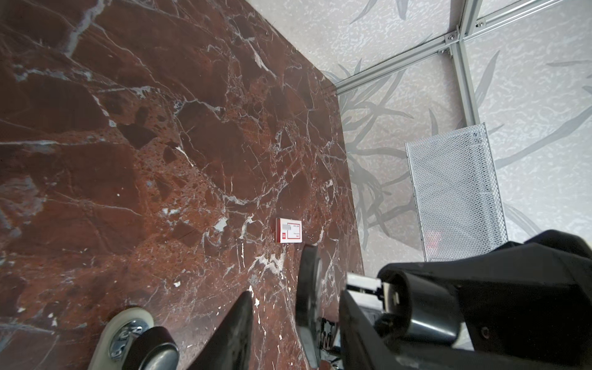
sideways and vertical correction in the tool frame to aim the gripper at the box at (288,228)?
7 millimetres left / 149 millimetres down

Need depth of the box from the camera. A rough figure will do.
Roughly 380 millimetres

